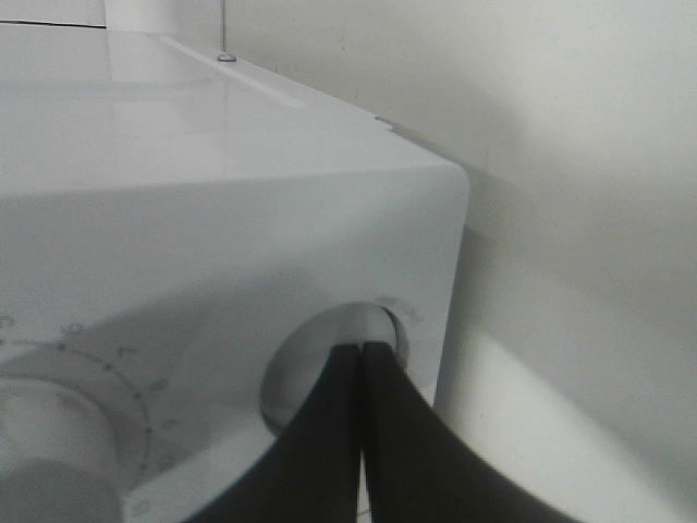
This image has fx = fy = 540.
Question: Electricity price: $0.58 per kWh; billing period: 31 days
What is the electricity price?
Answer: $0.58 per kWh

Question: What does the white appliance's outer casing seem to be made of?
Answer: It seems to be made of smooth, white-coated metal.

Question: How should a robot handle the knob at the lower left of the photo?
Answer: Grip it gently around its sides and turn it slowly without forcing it.

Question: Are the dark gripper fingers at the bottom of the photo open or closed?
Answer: Closed

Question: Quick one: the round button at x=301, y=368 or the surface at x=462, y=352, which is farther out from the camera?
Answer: surface at x=462, y=352

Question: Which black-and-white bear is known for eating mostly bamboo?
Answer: The giant panda

